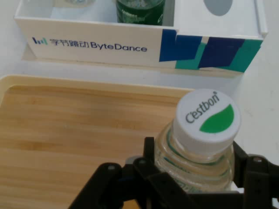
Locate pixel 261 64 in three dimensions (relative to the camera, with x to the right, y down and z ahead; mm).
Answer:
(171, -55, 375)

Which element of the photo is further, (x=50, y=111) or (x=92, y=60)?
(x=92, y=60)

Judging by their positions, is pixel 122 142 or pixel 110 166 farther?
pixel 122 142

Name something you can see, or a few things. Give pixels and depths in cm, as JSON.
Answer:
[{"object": "tray floor", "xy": [78, 131], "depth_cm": 33.1}]

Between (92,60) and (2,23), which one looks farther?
(2,23)

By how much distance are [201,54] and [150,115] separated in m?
0.102

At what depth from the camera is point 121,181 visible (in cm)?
13.0

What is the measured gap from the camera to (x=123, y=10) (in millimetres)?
304

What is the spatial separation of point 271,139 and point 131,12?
228 mm

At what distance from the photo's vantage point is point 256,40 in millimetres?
306

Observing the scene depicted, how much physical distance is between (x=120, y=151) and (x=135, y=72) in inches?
4.64

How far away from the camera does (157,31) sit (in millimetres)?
309

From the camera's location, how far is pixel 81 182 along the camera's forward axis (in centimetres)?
30.3

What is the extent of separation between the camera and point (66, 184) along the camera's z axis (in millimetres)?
302

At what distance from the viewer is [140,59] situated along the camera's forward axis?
0.363m

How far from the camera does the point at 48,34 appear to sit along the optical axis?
33.2 cm

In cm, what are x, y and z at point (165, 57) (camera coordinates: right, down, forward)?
(3.4, -6.3, 35.2)

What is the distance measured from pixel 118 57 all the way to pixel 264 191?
287 mm
